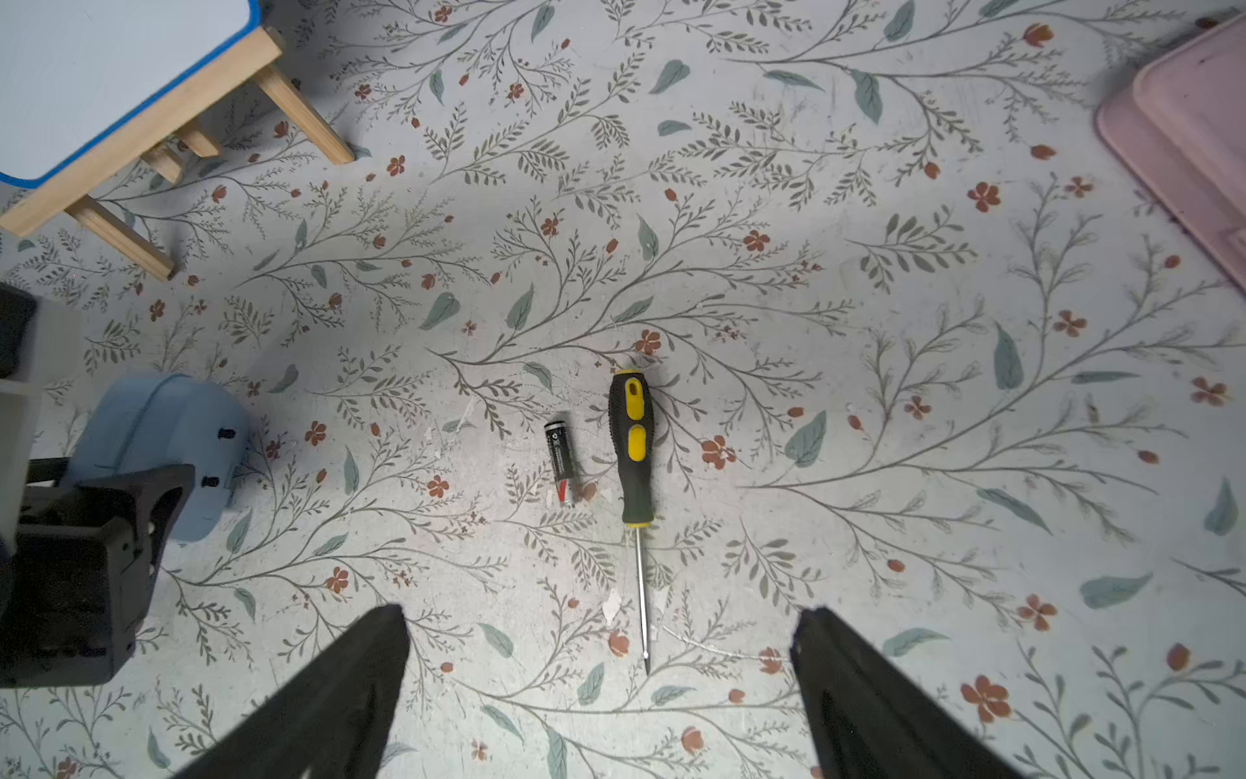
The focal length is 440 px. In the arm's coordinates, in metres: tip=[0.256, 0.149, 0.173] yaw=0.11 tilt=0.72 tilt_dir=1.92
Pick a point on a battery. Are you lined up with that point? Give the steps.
Battery: pixel (561, 461)
Where the gripper would land if it went straight down: (664, 546)
Error right in the image ≈ -0.058 m
Error up in the image ≈ 0.045 m
Image right, in the arm's axes = (cos(yaw), sin(yaw)) = (cos(0.11), sin(0.11)) = (0.994, 0.110)
Image up, in the arm's axes = (-sin(yaw), cos(yaw)) = (-0.110, 0.994)
Move = error right × image right + error up × image up = -0.058 × (0.994, 0.110) + 0.045 × (-0.110, 0.994) = (-0.063, 0.038) m
Target = tip + move = (0.256, 0.149) + (-0.063, 0.038) = (0.193, 0.187) m
Distance to move = √((-0.063)² + 0.038²) = 0.074 m
Lined up (within 0.02 m)? 0.074 ≥ 0.02, so no
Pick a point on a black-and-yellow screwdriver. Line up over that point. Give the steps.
Black-and-yellow screwdriver: pixel (632, 452)
Where the gripper would land if it went straight down: (664, 546)
Error right in the image ≈ -0.015 m
Error up in the image ≈ 0.048 m
Image right, in the arm's axes = (cos(yaw), sin(yaw)) = (cos(0.11), sin(0.11)) = (0.994, 0.110)
Image up, in the arm's axes = (-sin(yaw), cos(yaw)) = (-0.110, 0.994)
Move = error right × image right + error up × image up = -0.015 × (0.994, 0.110) + 0.048 × (-0.110, 0.994) = (-0.020, 0.046) m
Target = tip + move = (0.256, 0.149) + (-0.020, 0.046) = (0.236, 0.195) m
Distance to move = √((-0.020)² + 0.046²) = 0.050 m
Lined up to begin with (within 0.02 m)? 0.050 ≥ 0.02, so no
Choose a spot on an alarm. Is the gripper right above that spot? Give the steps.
Alarm: pixel (162, 446)
Where the gripper would land if it went straight down: (664, 546)
Error right in the image ≈ -0.273 m
Error up in the image ≈ 0.048 m
Image right, in the arm's axes = (cos(yaw), sin(yaw)) = (cos(0.11), sin(0.11)) = (0.994, 0.110)
Image up, in the arm's axes = (-sin(yaw), cos(yaw)) = (-0.110, 0.994)
Move = error right × image right + error up × image up = -0.273 × (0.994, 0.110) + 0.048 × (-0.110, 0.994) = (-0.277, 0.018) m
Target = tip + move = (0.256, 0.149) + (-0.277, 0.018) = (-0.021, 0.167) m
Distance to move = √((-0.277)² + 0.018²) = 0.278 m
Lined up (within 0.02 m)? 0.278 ≥ 0.02, so no
